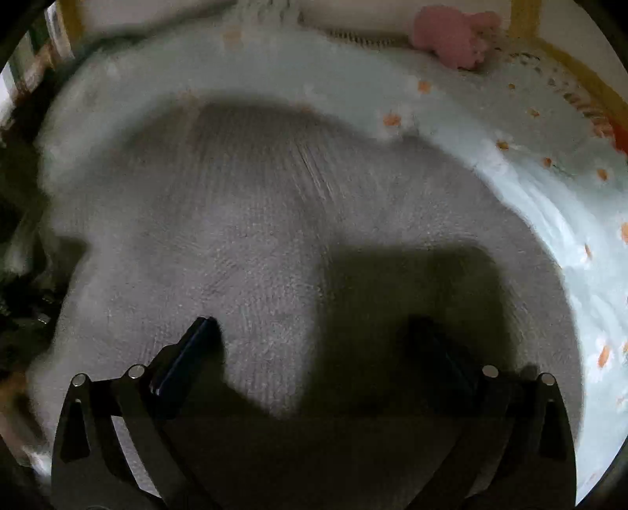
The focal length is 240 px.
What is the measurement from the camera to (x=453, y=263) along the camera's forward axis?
0.129m

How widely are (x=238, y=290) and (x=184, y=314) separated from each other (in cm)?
3.4

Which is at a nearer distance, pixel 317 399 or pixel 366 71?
pixel 317 399

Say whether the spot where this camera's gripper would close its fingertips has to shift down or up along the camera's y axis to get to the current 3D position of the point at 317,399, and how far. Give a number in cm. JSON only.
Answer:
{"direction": "down", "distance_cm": 3.2}

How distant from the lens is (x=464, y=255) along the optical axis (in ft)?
0.429

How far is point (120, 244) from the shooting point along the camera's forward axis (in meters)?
0.128

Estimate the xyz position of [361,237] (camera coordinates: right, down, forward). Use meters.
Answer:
(0.026, -0.011, 0.134)

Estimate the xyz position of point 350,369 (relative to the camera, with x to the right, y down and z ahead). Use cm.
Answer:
(1.8, 5.5, 11.0)

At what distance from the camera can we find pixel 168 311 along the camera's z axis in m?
0.117

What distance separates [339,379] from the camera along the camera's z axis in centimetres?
10.8

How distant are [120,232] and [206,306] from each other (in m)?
0.090

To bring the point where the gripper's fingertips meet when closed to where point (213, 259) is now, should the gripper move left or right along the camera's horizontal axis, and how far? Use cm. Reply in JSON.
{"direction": "left", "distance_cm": 5.7}

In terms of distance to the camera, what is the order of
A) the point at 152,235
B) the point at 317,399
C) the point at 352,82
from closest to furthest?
the point at 317,399
the point at 152,235
the point at 352,82

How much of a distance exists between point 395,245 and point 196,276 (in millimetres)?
113

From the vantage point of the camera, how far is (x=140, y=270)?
0.124 m

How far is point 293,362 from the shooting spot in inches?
4.33

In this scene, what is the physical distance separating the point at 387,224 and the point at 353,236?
0.072ft

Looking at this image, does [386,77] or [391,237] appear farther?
[386,77]

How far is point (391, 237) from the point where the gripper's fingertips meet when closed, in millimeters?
64

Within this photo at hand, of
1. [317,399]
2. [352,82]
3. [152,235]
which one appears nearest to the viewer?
[317,399]

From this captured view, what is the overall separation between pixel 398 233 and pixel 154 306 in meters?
0.148

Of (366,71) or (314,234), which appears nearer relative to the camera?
(314,234)

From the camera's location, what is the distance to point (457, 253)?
13.1cm

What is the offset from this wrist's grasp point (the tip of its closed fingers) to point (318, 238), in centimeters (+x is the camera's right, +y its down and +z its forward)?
(0.2, -4.7, 0.5)

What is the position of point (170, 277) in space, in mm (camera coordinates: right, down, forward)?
(-83, 12, 124)

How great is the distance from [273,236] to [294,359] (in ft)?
0.220

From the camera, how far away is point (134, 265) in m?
0.125
